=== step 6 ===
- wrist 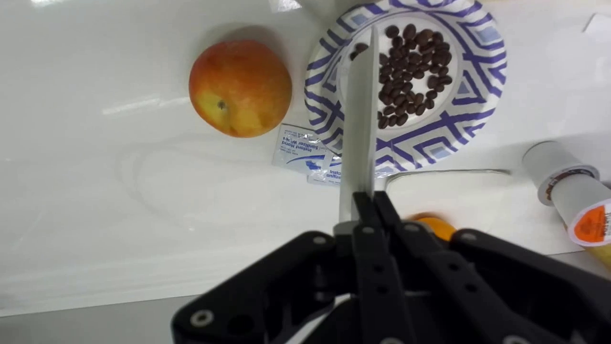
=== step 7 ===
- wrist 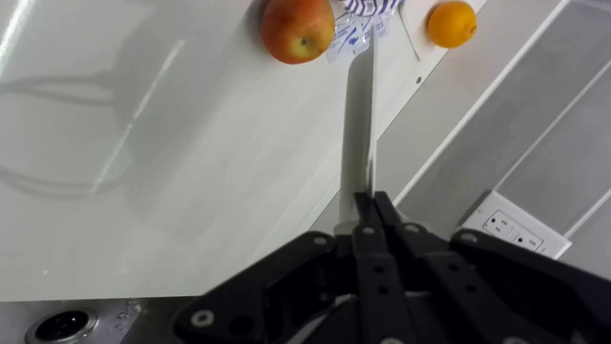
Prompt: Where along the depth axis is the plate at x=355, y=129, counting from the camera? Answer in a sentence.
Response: The camera sees the plate at x=355, y=129 at a depth of 17 cm.

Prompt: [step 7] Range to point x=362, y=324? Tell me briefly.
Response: The camera sees point x=362, y=324 at a depth of 8 cm.

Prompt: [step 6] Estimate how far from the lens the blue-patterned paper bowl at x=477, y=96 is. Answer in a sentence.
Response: The distance from the camera to the blue-patterned paper bowl at x=477, y=96 comes out to 29 cm.

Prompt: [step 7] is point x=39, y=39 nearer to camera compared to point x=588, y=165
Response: Yep

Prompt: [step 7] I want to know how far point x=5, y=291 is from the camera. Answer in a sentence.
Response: Relative to the camera, point x=5, y=291 sits at a depth of 40 cm.

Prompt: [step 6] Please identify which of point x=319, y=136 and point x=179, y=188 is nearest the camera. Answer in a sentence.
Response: The nearer to the camera, of point x=319, y=136 and point x=179, y=188, is point x=319, y=136.

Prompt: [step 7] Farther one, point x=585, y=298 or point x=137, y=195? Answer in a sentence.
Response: Between point x=585, y=298 and point x=137, y=195, the more distant from the lens is point x=137, y=195.

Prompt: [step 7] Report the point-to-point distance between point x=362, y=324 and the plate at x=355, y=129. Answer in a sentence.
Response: The straight-line distance between point x=362, y=324 and the plate at x=355, y=129 is 11 cm.

